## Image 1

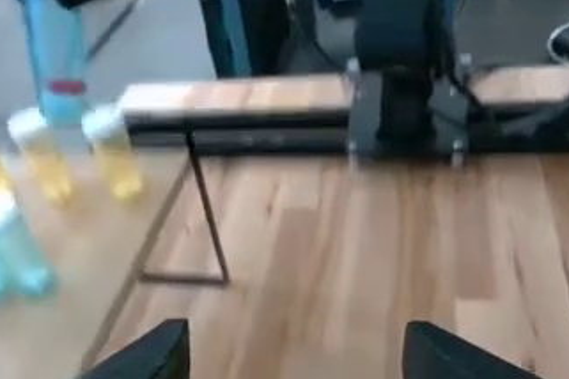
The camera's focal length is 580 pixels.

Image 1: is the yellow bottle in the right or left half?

left

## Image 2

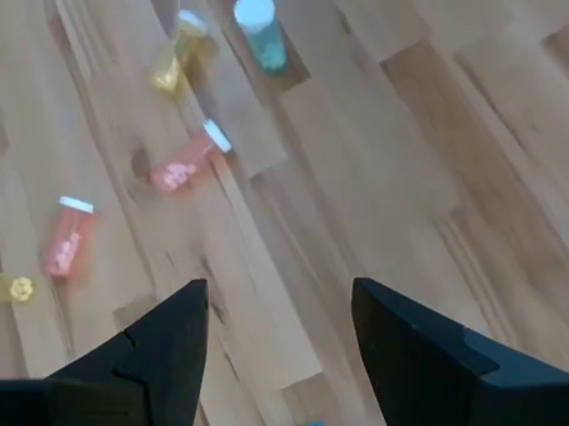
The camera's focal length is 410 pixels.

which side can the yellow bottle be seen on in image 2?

left

